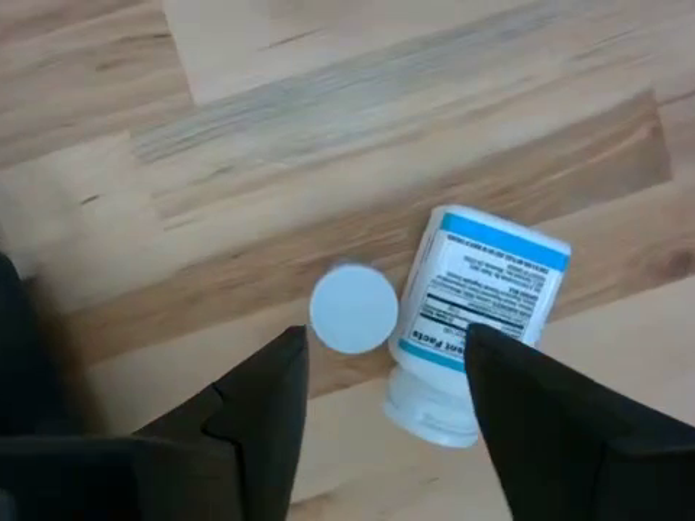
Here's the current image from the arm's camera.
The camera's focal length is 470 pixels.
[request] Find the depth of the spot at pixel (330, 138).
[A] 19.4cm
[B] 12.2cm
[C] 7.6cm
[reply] A
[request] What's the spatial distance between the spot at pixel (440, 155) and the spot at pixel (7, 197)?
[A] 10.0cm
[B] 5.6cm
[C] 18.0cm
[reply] C
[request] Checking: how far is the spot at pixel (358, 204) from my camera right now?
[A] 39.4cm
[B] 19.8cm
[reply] B
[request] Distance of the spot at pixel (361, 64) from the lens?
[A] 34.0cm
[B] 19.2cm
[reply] B
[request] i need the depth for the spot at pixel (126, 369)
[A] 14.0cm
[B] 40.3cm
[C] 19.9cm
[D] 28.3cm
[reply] C
